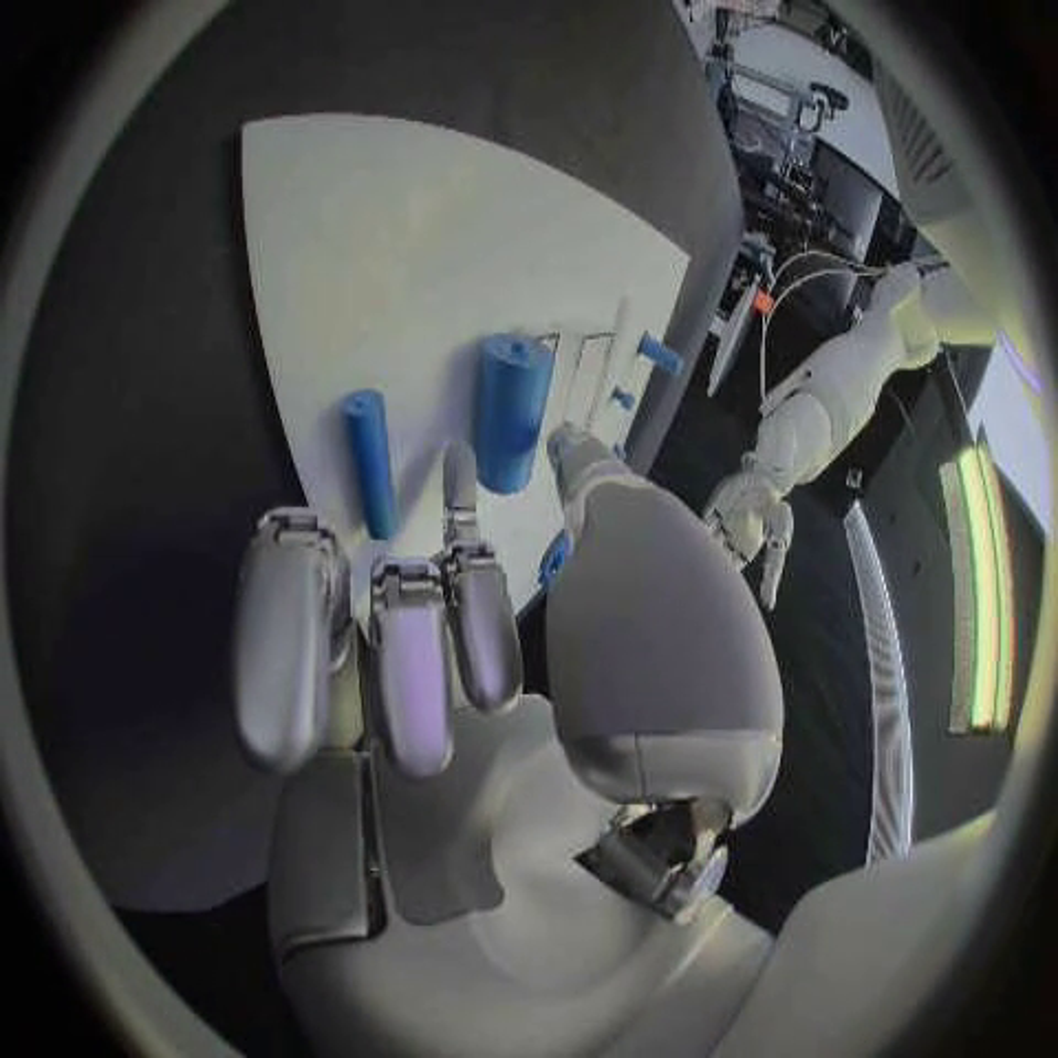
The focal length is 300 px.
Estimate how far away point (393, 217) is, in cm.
6.7
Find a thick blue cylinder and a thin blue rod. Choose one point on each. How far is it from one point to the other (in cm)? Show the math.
Thick blue cylinder: at (512, 411), depth: about 12.4 cm
Thin blue rod: at (369, 461), depth: about 9.3 cm
Offset in the image plane: about 5.3 cm
Depth offset = 12.4 - 9.3 = 3.1 cm
Total distance = sqrt(offset in the image plane^2 + depth offset^2) = sqrt(5.3^2 + 3.1^2) = 6.1 cm
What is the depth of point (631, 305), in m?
0.210
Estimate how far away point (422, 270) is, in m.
0.085
